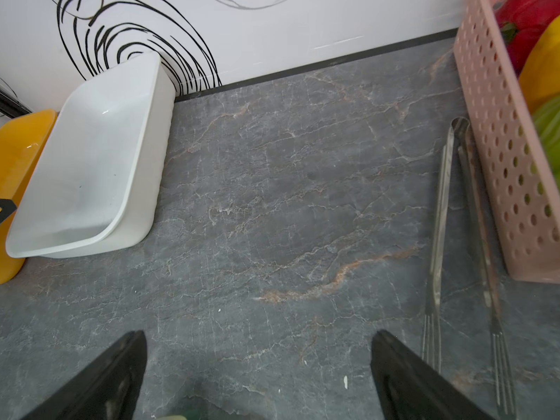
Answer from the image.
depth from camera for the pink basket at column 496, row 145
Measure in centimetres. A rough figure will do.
22 cm
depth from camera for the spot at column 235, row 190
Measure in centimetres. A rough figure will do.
33 cm
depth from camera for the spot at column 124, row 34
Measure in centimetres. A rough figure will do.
40 cm
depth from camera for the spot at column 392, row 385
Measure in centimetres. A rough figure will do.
9 cm
